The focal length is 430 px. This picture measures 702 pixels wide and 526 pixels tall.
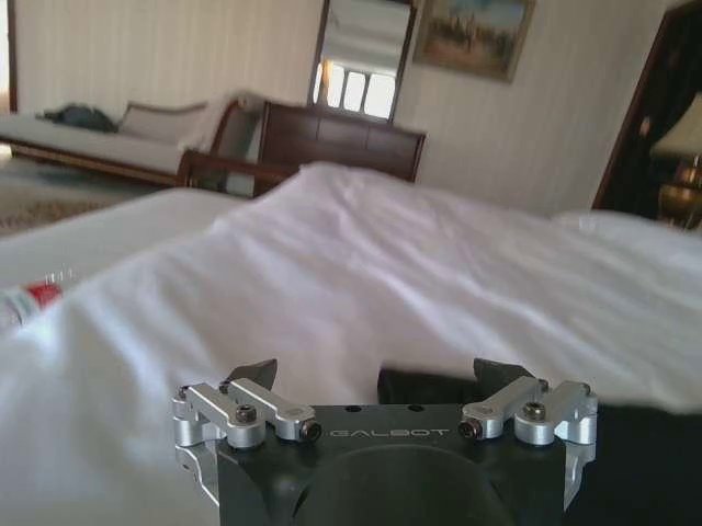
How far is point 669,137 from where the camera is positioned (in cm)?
227.8

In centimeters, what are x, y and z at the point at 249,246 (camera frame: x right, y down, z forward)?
(-10.8, -2.4, 45.2)

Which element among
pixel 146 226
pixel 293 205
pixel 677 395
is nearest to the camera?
pixel 677 395

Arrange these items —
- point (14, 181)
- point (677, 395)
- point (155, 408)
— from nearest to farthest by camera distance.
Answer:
point (155, 408), point (677, 395), point (14, 181)

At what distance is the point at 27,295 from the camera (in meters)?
0.501

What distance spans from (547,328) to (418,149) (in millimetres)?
2819

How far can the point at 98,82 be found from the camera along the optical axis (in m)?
3.427

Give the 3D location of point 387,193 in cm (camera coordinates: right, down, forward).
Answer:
(9.2, -20.1, 115.4)

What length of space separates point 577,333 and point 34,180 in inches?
141.20

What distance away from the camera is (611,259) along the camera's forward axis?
0.951m

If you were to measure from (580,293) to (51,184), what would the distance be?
339.4 cm

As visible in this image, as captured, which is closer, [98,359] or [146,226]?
[98,359]

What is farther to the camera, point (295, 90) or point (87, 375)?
point (295, 90)

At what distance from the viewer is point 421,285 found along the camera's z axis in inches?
19.46

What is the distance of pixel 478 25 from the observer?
3.270 meters

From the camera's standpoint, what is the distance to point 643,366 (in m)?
0.425

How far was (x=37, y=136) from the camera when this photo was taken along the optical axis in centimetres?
289.3

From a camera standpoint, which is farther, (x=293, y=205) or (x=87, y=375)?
(x=293, y=205)

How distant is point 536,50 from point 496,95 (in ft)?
1.418

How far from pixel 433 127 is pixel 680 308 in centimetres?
305.4

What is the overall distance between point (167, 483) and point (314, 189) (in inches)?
36.79

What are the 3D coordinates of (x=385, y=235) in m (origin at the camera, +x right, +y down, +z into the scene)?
(0.054, -0.056, 0.715)

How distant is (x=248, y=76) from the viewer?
11.160 ft
